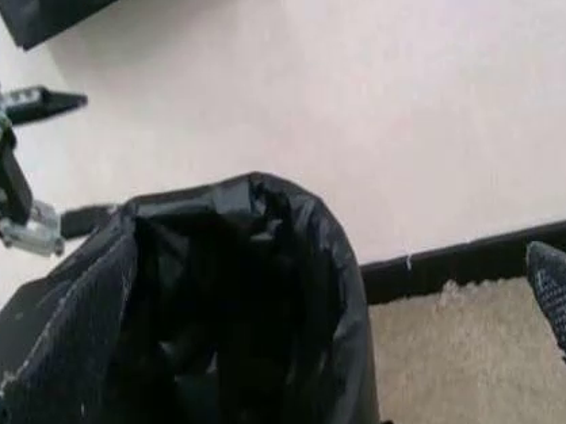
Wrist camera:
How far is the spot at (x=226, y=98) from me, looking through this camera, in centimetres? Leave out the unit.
56.5
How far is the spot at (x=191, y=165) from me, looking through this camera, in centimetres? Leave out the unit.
61.9
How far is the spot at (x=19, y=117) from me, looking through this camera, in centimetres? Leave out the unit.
36.2
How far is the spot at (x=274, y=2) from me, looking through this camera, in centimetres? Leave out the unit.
50.3
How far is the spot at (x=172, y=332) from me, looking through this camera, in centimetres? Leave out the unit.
36.8
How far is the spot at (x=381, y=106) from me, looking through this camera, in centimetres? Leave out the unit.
53.2
